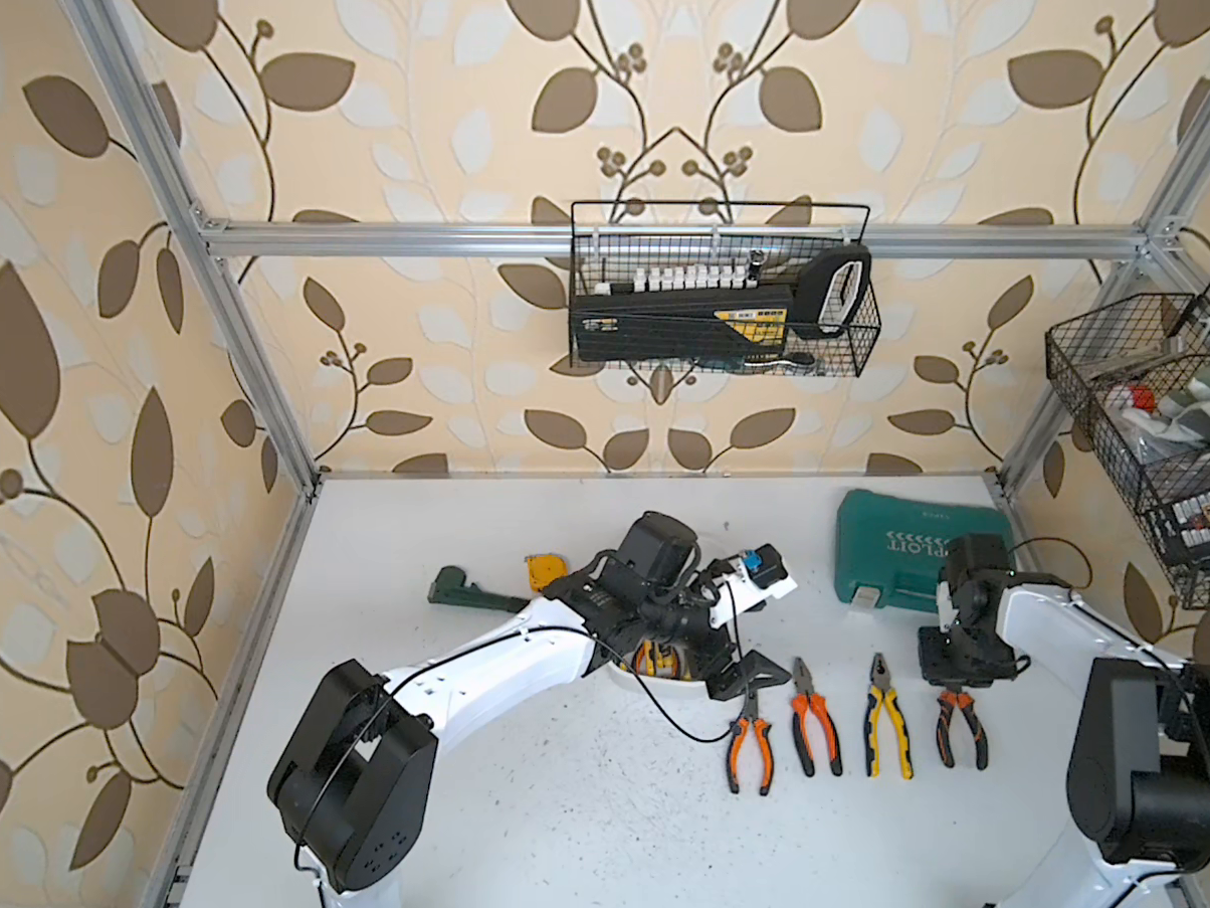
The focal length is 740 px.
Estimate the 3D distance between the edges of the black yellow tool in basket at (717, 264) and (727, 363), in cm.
11.2
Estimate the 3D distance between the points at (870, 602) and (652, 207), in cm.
60.6
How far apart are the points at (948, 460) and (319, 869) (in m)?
1.116
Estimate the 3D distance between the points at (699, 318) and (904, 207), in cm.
32.1
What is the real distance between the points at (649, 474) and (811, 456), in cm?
27.2
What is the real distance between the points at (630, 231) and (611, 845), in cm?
74.3
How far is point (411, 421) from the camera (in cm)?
118.0
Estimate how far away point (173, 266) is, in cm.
91.7
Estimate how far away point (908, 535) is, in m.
1.078
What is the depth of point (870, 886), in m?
0.834
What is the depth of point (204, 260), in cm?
94.5
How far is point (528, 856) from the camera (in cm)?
85.4
